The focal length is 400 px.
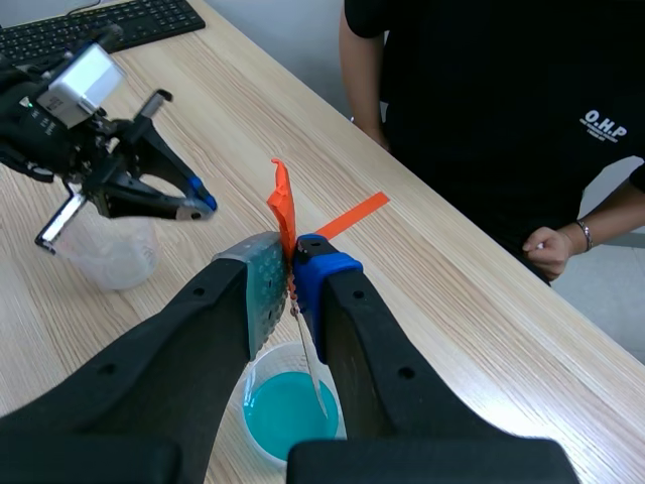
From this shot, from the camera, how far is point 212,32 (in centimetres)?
72.1

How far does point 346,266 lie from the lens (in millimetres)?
102

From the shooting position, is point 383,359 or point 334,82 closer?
point 383,359

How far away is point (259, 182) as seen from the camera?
537 millimetres

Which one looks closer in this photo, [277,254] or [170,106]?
[277,254]

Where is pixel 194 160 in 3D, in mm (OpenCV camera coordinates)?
(-187, -110, 546)

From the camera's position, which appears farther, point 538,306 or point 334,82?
point 334,82

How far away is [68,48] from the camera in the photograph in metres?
0.628

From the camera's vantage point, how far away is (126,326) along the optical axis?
409mm

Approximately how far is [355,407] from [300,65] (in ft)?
3.167

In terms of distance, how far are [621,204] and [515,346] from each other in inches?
16.79

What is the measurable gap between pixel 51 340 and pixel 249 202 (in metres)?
0.262

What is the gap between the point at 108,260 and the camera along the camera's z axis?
0.367 meters

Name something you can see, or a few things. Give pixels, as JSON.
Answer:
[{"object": "beaker", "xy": [284, 408]}]

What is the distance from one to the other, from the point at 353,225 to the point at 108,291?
295 millimetres

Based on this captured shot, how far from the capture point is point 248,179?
53.7cm

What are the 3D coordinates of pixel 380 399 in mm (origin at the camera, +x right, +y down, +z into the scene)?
(8, 25, 61)

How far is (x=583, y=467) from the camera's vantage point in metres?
0.379
